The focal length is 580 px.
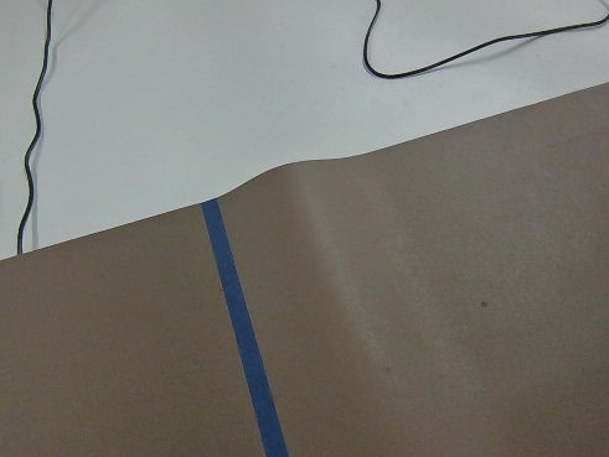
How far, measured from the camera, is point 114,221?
0.476 meters

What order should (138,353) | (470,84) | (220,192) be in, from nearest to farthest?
(138,353), (220,192), (470,84)

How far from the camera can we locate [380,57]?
561 millimetres

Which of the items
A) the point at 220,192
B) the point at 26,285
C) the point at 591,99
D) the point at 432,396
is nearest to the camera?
the point at 432,396

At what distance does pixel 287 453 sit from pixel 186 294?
0.337ft

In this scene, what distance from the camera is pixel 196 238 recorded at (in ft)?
1.093

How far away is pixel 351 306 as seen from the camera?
0.300 m

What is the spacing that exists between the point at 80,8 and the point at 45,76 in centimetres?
11.0

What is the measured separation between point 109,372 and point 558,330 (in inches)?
8.90

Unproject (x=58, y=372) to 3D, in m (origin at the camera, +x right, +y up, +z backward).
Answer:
(-0.128, -0.075, -0.294)

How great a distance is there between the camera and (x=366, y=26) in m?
0.588

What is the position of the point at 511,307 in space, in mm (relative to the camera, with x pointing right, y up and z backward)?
(104, -40, -292)

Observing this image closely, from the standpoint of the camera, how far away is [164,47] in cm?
59.5

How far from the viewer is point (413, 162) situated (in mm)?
350

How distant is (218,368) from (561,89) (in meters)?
0.403

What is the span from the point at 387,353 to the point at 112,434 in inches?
5.51

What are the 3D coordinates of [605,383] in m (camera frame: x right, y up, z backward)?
(0.139, -0.072, -0.267)

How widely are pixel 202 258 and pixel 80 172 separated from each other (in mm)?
242

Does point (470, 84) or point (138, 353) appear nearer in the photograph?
point (138, 353)

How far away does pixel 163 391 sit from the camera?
28.3cm

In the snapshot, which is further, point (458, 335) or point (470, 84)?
point (470, 84)

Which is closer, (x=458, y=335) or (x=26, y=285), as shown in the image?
(x=458, y=335)

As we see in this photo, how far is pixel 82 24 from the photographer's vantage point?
2.065 feet
